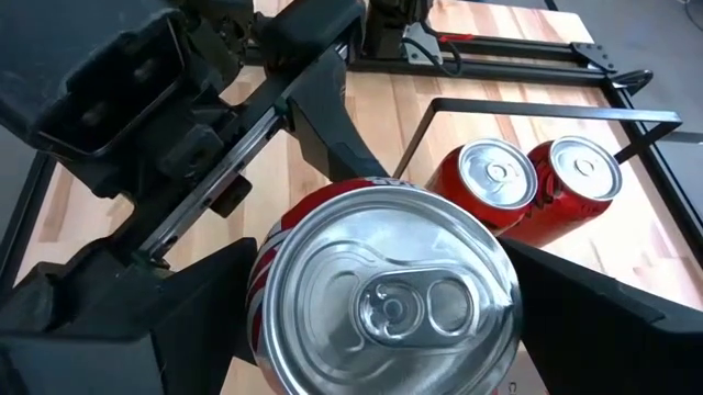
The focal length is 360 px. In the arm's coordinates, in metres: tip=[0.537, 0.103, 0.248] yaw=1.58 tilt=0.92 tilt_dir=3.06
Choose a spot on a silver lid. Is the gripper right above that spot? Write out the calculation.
Silver lid: at (393, 313)
Where the gripper would land: (382, 257)
Gap right in the image ≈ -0.003 m
Gap up in the image ≈ -0.022 m
Image right, in the arm's axes = (cos(yaw), sin(yaw)) = (cos(1.58), sin(1.58)) = (-0.009, 1.000)
Image up, in the arm's axes = (-sin(yaw), cos(yaw)) = (-1.000, -0.009)
Move = gap right × image right + gap up × image up = -0.003 × (-0.009, 1.000) + (-0.022) × (-1.000, -0.009) = (0.022, -0.003) m
Goal = tip + move = (0.537, 0.103) + (0.022, -0.003) = (0.559, 0.100) m
Distance to move = √(0.022² + (-0.003)²) = 0.022 m
Lined up (within 0.02 m)? 0.022 ≥ 0.02, so no
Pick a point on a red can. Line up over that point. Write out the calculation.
Red can: at (484, 177)
Where the gripper would land: (382, 257)
Gap right in the image ≈ 0.083 m
Gap up in the image ≈ 0.084 m
Image right, in the arm's axes = (cos(yaw), sin(yaw)) = (cos(1.58), sin(1.58)) = (-0.009, 1.000)
Image up, in the arm's axes = (-sin(yaw), cos(yaw)) = (-1.000, -0.009)
Move = gap right × image right + gap up × image up = 0.083 × (-0.009, 1.000) + 0.084 × (-1.000, -0.009) = (-0.085, 0.082) m
Goal = tip + move = (0.537, 0.103) + (-0.085, 0.082) = (0.452, 0.185) m
Distance to move = √((-0.085)² + 0.082²) = 0.118 m
Lined up before the move (within 0.02 m)? 0.118 ≥ 0.02, so no
